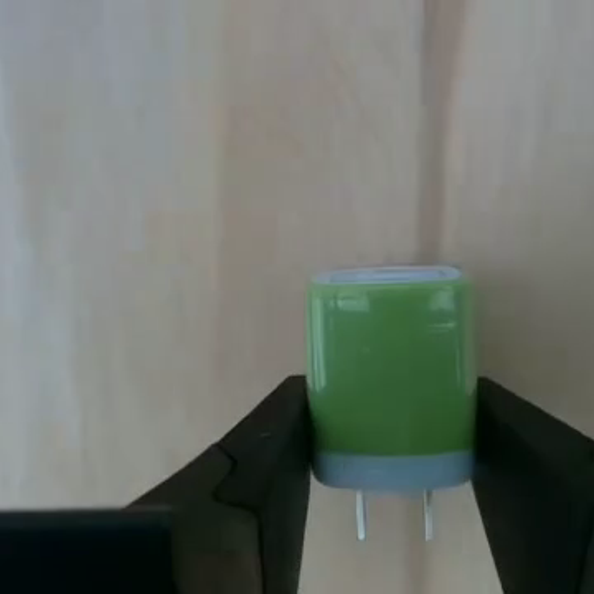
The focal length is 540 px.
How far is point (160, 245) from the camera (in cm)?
13.4
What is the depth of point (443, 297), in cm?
8.4
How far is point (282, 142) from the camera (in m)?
0.12
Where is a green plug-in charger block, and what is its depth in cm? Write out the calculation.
Pixel: (391, 378)
Edge pixels: (311, 404), (474, 400)
Size in the image = √((474 − 311)² + (404 − 400)²) = 163 px
Actual size ≈ 2.7 cm
Distance = focal length × actual size ÷ size in the image = 540 × 2.7 ÷ 163 = 8.9 cm
